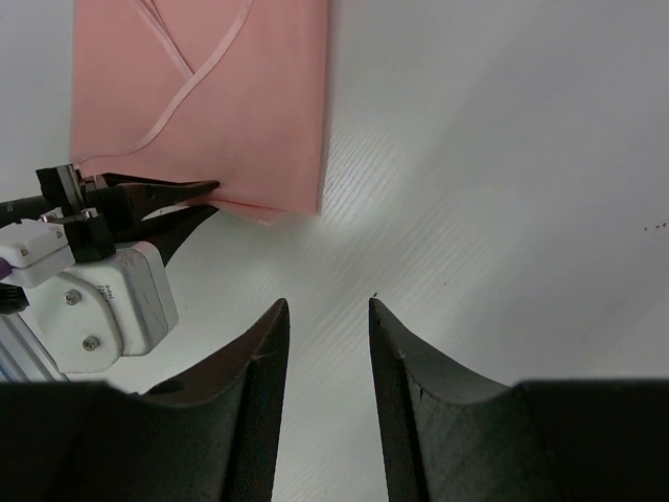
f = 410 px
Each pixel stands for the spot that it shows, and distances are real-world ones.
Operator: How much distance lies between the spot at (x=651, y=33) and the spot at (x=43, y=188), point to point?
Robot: 31.4 centimeters.
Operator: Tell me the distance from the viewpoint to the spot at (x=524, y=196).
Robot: 23.5 centimeters.
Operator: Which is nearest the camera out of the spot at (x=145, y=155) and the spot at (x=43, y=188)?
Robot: The spot at (x=43, y=188).
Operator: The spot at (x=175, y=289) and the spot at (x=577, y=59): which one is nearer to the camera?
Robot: The spot at (x=577, y=59).
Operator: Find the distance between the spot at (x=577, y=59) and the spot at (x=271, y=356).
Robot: 23.0 centimeters.
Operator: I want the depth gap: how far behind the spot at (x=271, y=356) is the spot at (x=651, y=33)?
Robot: 10.4 centimeters.
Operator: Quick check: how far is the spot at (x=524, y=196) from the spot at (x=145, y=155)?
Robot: 28.7 centimeters.
